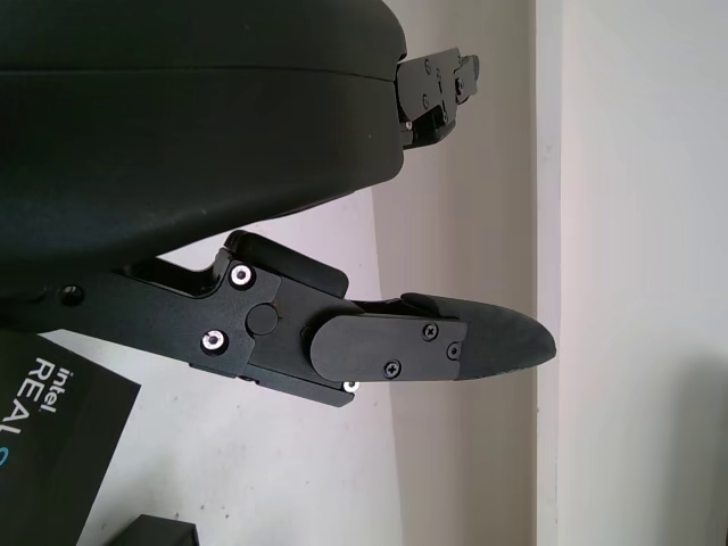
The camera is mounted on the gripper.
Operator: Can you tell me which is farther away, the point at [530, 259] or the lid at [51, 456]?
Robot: point at [530, 259]
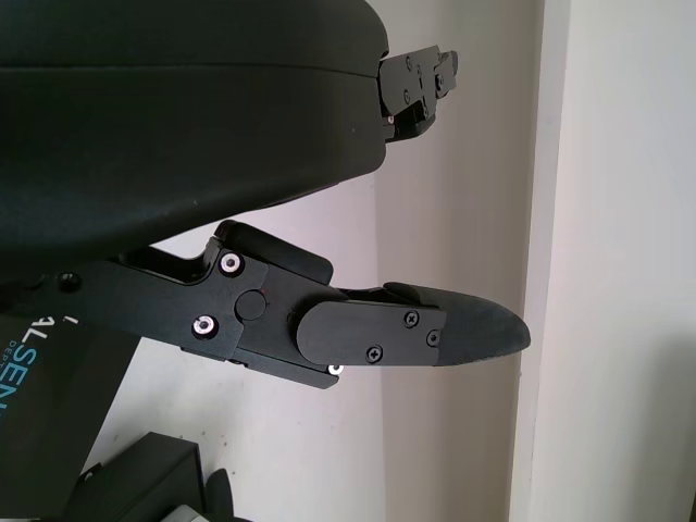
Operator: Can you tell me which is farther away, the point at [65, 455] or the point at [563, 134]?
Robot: point at [563, 134]
